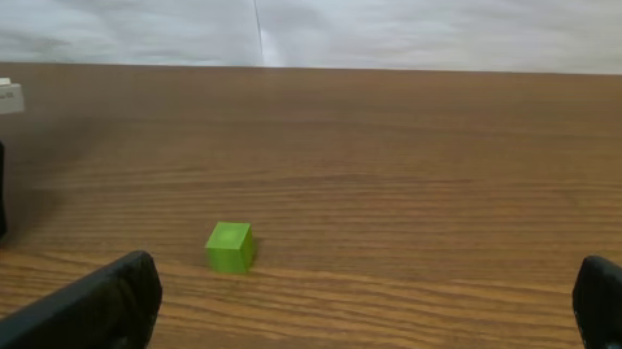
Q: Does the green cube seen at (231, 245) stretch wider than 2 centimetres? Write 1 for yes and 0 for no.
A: 1
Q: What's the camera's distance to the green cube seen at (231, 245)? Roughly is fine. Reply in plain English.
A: The depth of the green cube seen at (231, 245) is 0.31 metres.
